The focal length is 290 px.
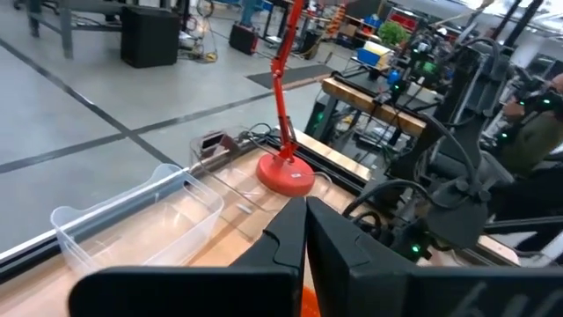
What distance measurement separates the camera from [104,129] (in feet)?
6.91

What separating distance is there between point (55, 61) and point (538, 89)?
359.6 centimetres

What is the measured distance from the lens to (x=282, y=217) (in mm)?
86

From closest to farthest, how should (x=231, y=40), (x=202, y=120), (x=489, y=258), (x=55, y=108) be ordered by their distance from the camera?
(x=489, y=258) → (x=55, y=108) → (x=202, y=120) → (x=231, y=40)

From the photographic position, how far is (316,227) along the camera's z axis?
0.08 metres

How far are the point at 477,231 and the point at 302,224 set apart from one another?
14.76 inches

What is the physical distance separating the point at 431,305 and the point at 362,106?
1.79 meters

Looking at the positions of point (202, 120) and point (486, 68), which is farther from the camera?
point (202, 120)

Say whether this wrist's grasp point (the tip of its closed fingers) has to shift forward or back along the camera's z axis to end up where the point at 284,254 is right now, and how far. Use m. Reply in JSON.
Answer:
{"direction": "back", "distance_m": 0.047}

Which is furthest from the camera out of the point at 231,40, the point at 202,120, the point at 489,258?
the point at 231,40

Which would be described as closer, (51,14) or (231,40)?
(51,14)

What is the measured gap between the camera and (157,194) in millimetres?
522

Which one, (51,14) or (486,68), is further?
(51,14)

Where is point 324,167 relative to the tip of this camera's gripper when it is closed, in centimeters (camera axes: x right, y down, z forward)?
(10.6, 0.1, 70.0)

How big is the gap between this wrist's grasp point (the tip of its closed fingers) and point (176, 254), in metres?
0.39

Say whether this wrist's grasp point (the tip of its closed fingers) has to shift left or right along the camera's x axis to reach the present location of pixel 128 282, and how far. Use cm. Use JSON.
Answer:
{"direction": "left", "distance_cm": 2.8}

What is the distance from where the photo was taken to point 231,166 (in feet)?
2.28

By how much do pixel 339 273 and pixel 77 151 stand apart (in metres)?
2.23

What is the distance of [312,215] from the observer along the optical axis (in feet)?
0.29

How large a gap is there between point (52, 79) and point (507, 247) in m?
3.27

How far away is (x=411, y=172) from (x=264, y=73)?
419.7 centimetres

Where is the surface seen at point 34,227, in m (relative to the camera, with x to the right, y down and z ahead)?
(-1.166, 0.314, 1.321)

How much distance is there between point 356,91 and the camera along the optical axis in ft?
6.01

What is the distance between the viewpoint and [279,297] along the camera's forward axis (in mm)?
34

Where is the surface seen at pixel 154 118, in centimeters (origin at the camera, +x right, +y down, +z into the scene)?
(-111.5, -36.6, 245.5)

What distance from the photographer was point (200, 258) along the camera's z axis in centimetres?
45.8

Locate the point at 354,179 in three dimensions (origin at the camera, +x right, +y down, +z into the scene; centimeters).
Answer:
(19.9, 5.2, 80.0)
